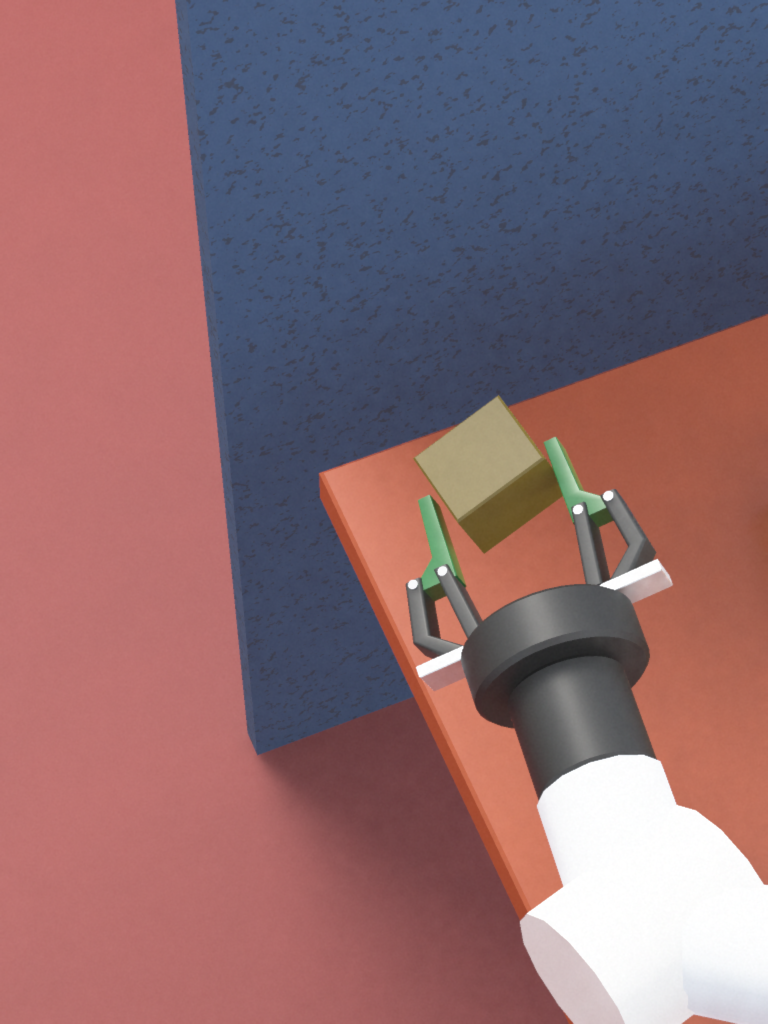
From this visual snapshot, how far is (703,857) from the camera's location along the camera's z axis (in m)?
1.160

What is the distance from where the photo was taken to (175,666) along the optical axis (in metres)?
2.147

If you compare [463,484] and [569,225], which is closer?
[463,484]

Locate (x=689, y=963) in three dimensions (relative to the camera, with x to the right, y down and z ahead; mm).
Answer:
(124, 183, 1144)

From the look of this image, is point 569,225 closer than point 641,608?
No

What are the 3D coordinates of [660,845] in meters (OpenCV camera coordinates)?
(0.114, 0.138, 1.169)

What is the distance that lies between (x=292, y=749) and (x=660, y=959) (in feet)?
3.232

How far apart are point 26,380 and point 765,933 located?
125.8 cm

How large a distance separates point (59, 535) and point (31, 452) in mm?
81

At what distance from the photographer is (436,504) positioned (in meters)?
1.310

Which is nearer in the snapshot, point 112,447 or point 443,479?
point 443,479

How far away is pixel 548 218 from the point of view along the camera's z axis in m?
1.667

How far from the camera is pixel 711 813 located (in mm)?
1426

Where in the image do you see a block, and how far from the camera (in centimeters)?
[490,474], 128.4 centimeters

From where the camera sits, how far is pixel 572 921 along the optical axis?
3.770ft

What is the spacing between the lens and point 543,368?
1.808 m

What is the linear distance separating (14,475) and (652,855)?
1.155 metres

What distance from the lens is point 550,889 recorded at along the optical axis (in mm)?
1405
